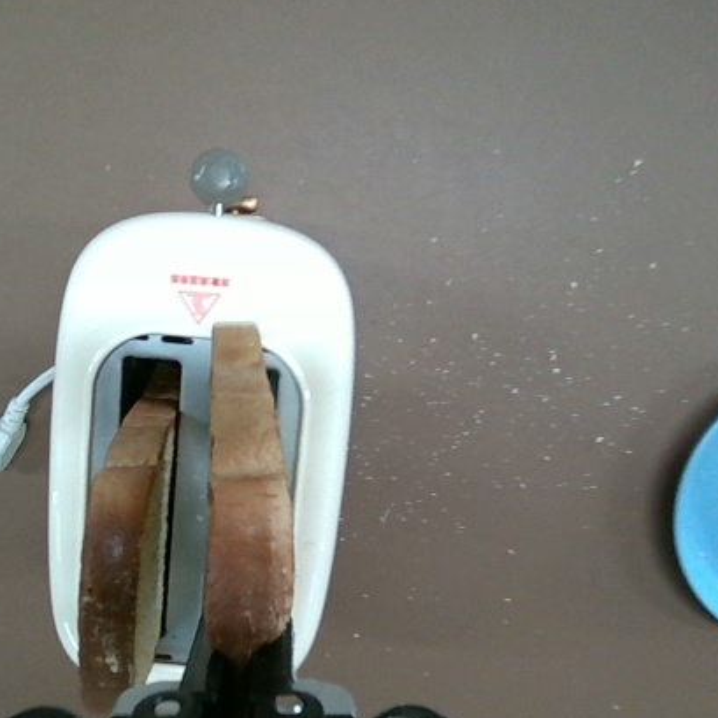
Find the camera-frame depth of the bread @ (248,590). Roughly 134 mm
